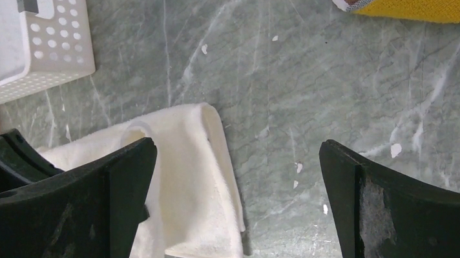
Q1. Please report the left/right offset of the nubby terry-cloth cream towel at pixel column 192, row 193 from the gripper. Give it in millimeters.
A1. left by 54 millimeters

Q2. Give me the side offset to the perforated white plastic basket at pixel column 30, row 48, measured from the fingertips. Give it in millimeters.
A2. left by 217 millimeters

Q3. Along the approach vector, what's the offset from the TCP to the nubby terry-cloth cream towel at pixel column 192, row 193? Give it in millimeters.
A3. about 42 millimeters

Q4. Along the direction of approach, how far does the perforated white plastic basket lie ahead of the tips? Give it in millimeters.
A4. about 148 millimeters

